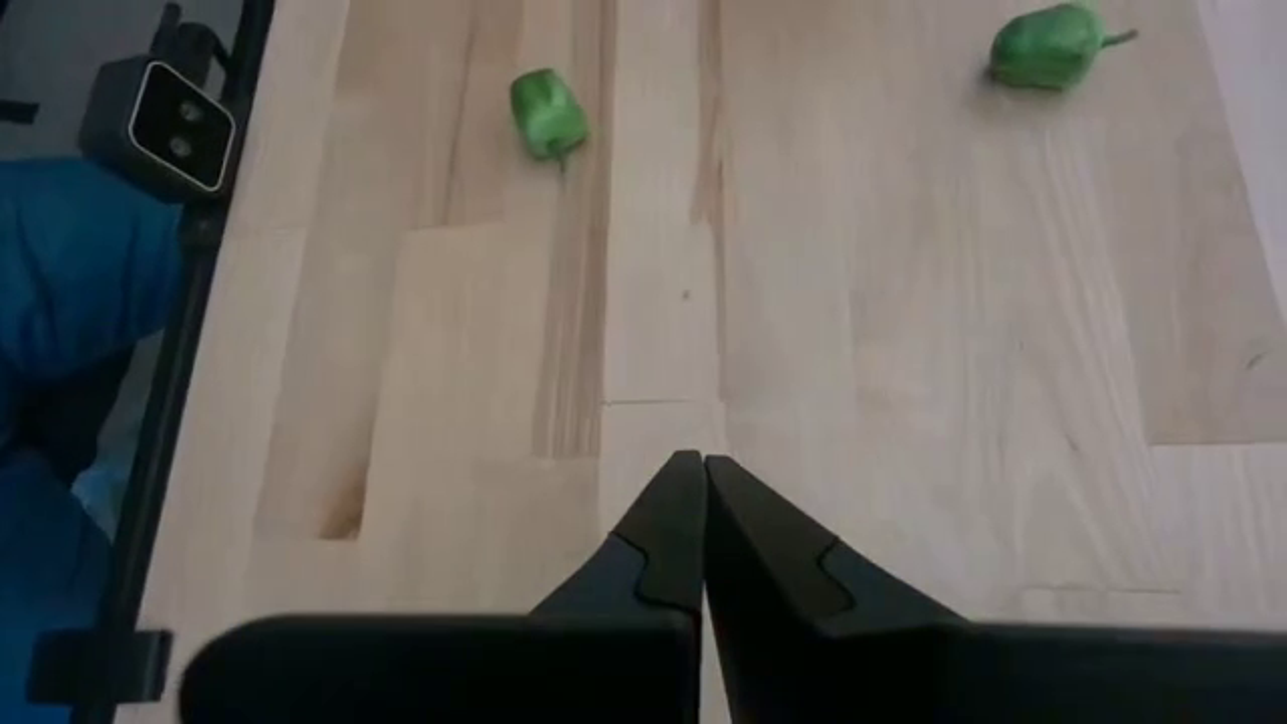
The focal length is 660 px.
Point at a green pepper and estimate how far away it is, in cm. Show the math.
Pixel: (552, 121)
Opposite edges: (529, 72), (566, 155)
Size in the image = √((566 - 529)² + (155 - 72)²) = 91 px
Actual size ≈ 3.6 cm
Depth = focal length × actual size / size in the image = 660 × 3.6 / 91 = 26.1 cm
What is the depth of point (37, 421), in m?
0.577
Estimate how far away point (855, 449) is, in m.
0.232
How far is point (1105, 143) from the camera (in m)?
0.248
